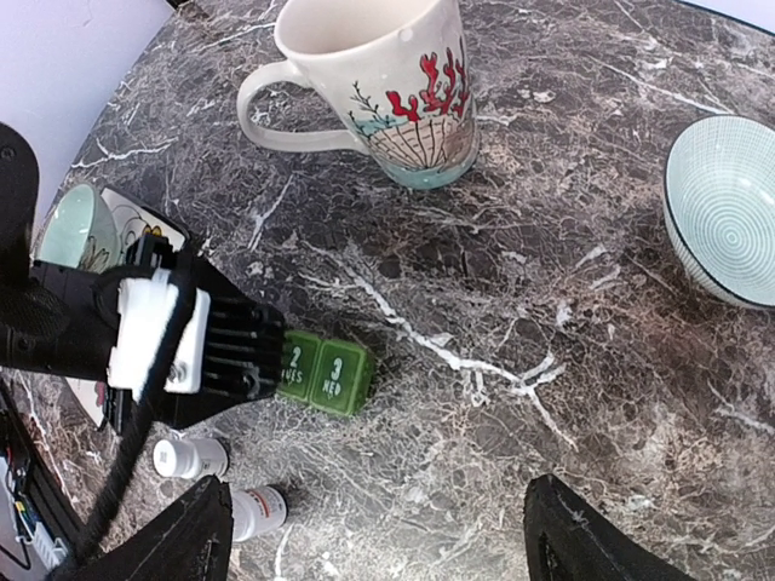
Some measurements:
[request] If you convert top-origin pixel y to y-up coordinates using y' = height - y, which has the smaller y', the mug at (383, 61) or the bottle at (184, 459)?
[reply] the bottle
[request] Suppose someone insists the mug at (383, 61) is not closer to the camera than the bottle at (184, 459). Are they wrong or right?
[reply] wrong
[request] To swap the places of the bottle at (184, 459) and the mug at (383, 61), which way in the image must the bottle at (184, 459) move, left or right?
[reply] right
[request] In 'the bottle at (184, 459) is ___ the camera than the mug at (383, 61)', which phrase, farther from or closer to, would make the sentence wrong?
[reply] closer to
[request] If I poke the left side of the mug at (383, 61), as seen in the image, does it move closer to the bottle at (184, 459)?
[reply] no
